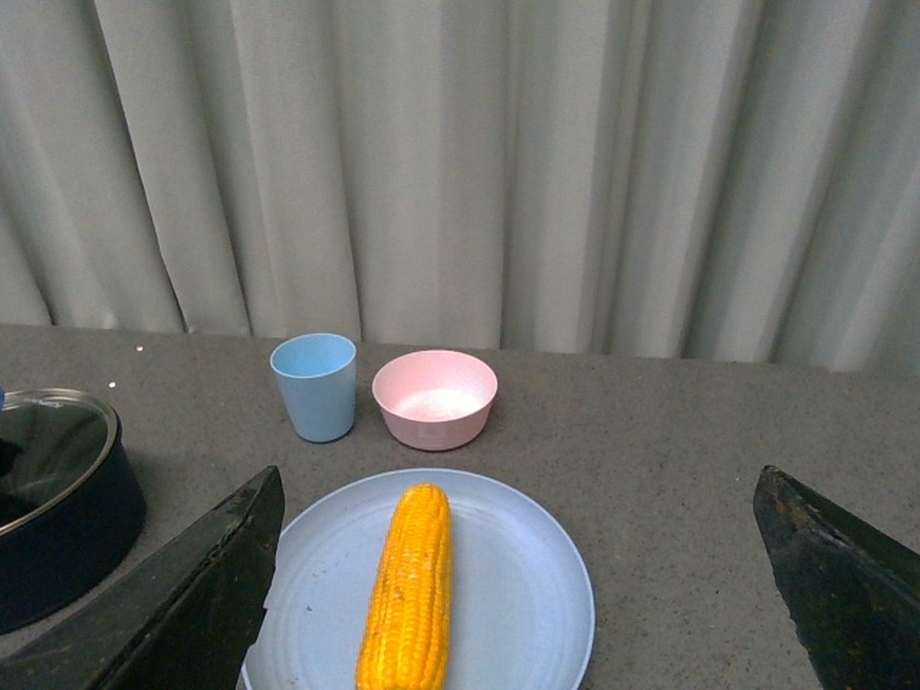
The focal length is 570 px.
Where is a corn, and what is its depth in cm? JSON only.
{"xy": [407, 631], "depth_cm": 32.3}
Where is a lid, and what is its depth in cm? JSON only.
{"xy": [59, 431], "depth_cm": 47.9}
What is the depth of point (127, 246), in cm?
67.5
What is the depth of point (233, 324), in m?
0.737
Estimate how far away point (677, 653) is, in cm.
36.6
